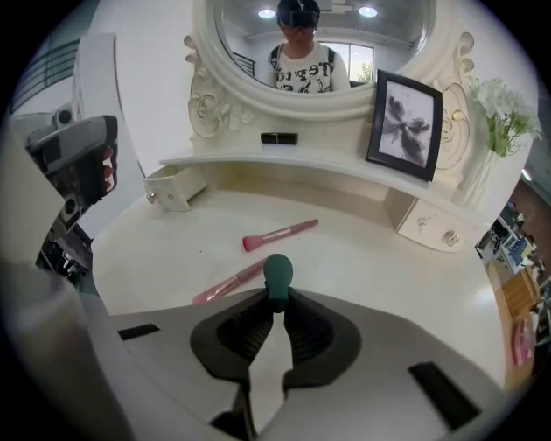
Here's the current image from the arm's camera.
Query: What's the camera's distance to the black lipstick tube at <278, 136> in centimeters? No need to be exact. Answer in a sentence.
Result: The black lipstick tube at <278, 136> has a depth from the camera of 24 cm.
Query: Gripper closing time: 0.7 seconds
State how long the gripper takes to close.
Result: The gripper takes 0.7 seconds to close.
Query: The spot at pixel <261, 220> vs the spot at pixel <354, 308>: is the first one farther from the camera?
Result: Yes.
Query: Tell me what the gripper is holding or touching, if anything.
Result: A dark green-tipped object
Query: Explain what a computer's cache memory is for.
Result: Cache memory keeps frequently used data close to the processor so it can be accessed quickly.
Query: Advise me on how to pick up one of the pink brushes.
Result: Grip the handle gently, avoiding the bristles
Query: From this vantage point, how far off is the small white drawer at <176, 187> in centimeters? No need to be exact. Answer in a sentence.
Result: The estimated depth of the small white drawer at <176, 187> from the camera is 22 cm.
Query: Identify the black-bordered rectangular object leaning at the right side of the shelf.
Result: It is a framed picture showing a dark flower-like design.
